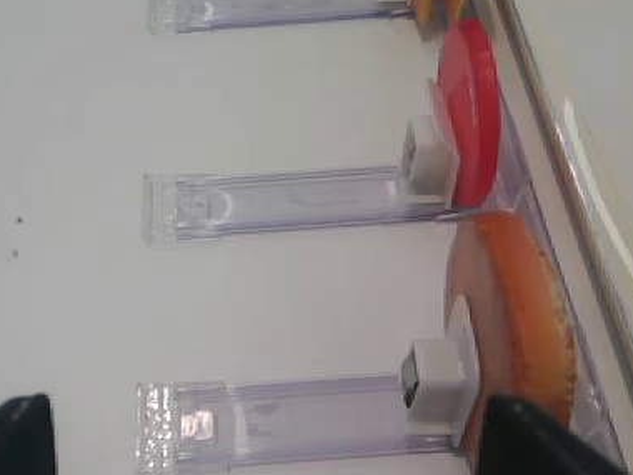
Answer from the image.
As for the point at (458,50) and the point at (304,109), the farther away is the point at (304,109).
Measured in 3D, the distance from the point at (102,79) to the point at (75,320) is sixteen centimetres.
Between the point at (75,320) and the point at (102,79), the object deeper in the scene is the point at (102,79).
Seen from the camera, the point at (410,154) lies at a depth of thirty-nine centimetres.
The depth of the point at (109,385) is thirty-four centimetres.
The point at (552,135) appears at a camera distance of forty-two centimetres.
